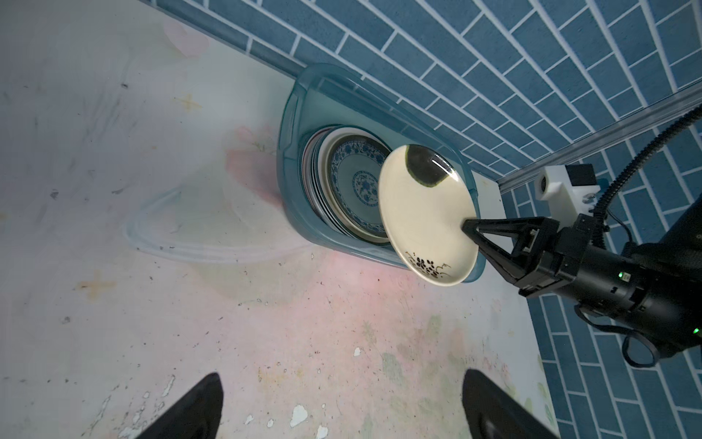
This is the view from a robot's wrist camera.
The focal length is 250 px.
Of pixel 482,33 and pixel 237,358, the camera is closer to pixel 237,358.
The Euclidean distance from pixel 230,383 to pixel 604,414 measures 78.6 cm.
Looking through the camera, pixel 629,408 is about 51.3 cm away.
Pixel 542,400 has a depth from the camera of 55.3 cm.
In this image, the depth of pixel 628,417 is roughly 51.1 cm.
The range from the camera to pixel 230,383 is 24.8 cm.
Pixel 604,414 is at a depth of 53.9 cm.
